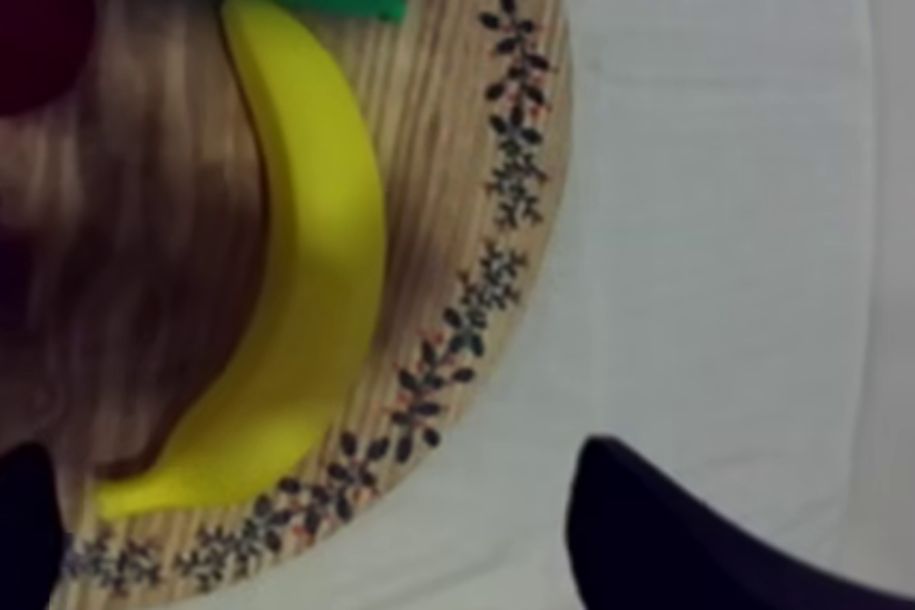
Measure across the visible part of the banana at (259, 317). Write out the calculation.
Physical size ≈ 12.4 cm
Edges: (211, 506), (328, 54)
Size in the image = √((328 - 211)² + (506 - 54)²) = 467 px
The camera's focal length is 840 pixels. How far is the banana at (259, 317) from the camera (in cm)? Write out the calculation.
Depth = focal length · physical size / size in the image = 840 · 12.4 / 467 = 22.3 cm
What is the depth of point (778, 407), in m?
0.352
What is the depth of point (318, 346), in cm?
21.5
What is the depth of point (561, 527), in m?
0.310
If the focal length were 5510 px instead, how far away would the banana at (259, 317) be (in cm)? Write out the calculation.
Depth = focal length · physical size / size in the image = 5510 · 12.4 / 467 = 146.3 cm
